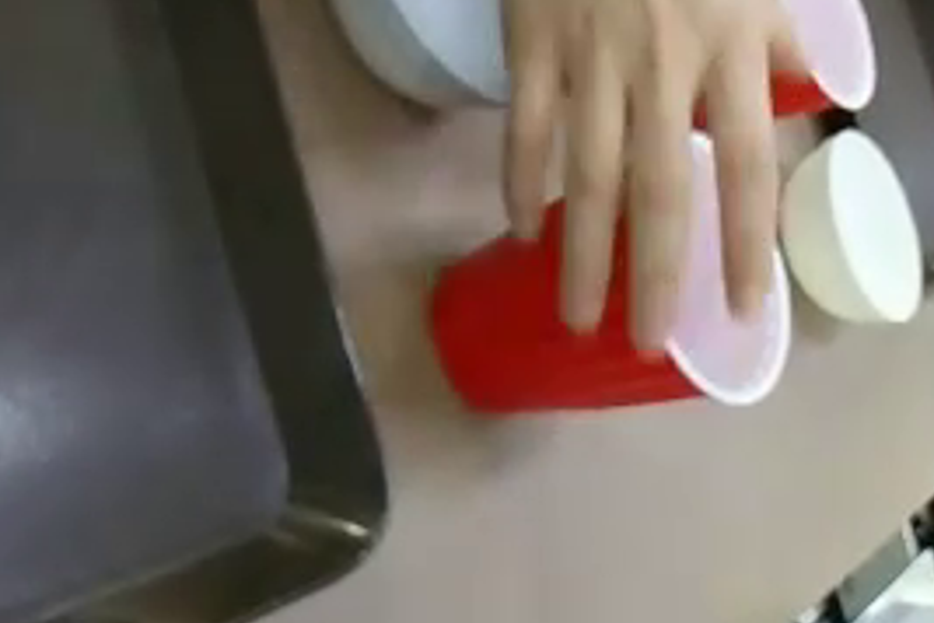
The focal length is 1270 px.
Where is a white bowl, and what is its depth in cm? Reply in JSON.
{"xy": [848, 222], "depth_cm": 67.5}
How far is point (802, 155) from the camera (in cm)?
74.4
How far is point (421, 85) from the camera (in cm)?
45.7
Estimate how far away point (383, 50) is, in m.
0.443
